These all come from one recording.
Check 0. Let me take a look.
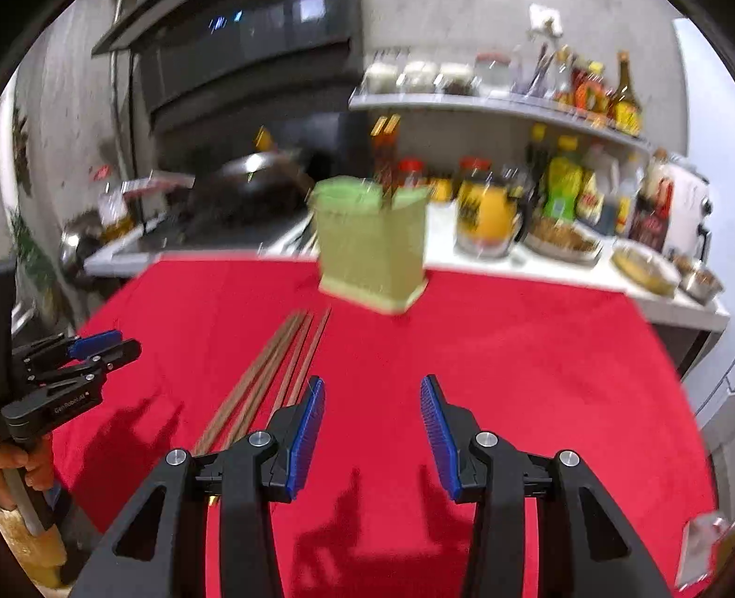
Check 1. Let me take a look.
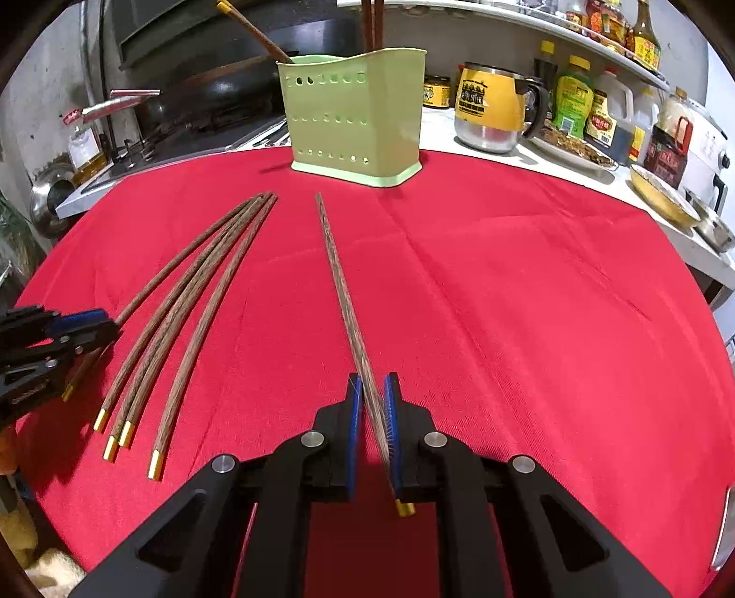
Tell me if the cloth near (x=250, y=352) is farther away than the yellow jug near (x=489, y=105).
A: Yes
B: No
B: No
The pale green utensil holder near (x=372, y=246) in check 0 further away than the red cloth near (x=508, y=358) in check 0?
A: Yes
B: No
A: Yes
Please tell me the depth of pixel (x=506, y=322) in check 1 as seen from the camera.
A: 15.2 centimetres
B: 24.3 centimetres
A: 15.2 centimetres
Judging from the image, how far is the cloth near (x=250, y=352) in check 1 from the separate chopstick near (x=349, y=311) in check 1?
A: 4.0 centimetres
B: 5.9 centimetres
B: 5.9 centimetres
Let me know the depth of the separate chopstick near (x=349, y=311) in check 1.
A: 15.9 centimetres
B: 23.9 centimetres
A: 15.9 centimetres
